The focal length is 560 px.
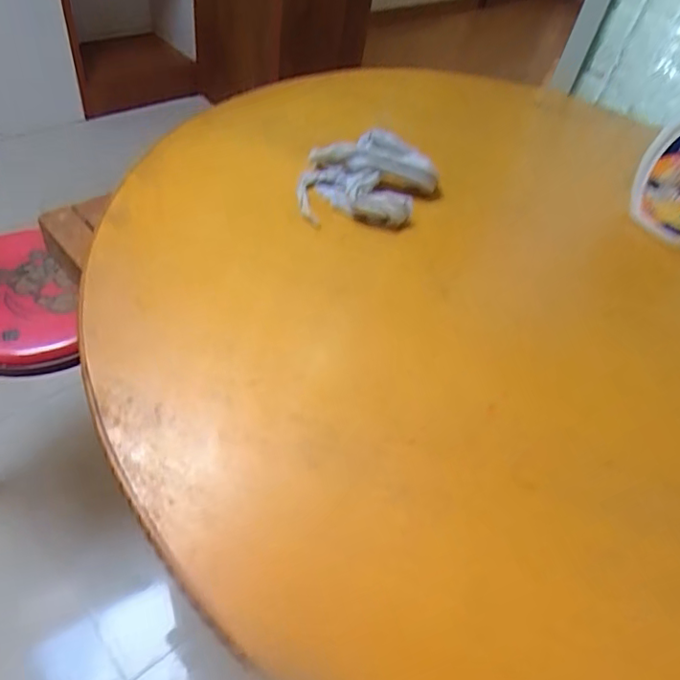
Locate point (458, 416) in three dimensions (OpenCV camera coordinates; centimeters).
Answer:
(8.3, 5.4, 39.4)

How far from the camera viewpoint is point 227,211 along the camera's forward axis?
49.9cm

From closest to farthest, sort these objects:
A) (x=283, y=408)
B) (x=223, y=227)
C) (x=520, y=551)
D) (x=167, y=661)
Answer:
(x=520, y=551) < (x=283, y=408) < (x=223, y=227) < (x=167, y=661)

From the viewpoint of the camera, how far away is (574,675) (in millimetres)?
298

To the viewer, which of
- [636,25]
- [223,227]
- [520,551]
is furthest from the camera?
[636,25]

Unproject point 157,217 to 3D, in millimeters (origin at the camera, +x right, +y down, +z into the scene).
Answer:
(-162, -108, 496)

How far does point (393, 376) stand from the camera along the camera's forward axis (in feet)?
1.344

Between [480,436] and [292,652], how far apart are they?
0.181 m

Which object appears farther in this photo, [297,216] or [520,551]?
[297,216]

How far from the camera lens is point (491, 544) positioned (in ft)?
1.105

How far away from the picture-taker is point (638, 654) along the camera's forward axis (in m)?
0.309

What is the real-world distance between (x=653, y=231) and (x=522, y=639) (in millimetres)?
451

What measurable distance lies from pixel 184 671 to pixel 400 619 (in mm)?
776

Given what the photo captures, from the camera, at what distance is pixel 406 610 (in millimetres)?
305

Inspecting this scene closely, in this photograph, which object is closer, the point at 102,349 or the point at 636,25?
the point at 102,349

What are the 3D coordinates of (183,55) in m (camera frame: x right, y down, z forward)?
(-0.548, -0.998, 1.959)

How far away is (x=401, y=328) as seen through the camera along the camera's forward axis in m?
0.442

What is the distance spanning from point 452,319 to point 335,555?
214 millimetres

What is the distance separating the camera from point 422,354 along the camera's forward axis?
0.427 m

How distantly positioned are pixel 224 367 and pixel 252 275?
97 mm

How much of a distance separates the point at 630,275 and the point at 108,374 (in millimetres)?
455

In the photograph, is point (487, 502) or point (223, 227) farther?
point (223, 227)

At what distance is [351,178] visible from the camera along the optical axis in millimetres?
549
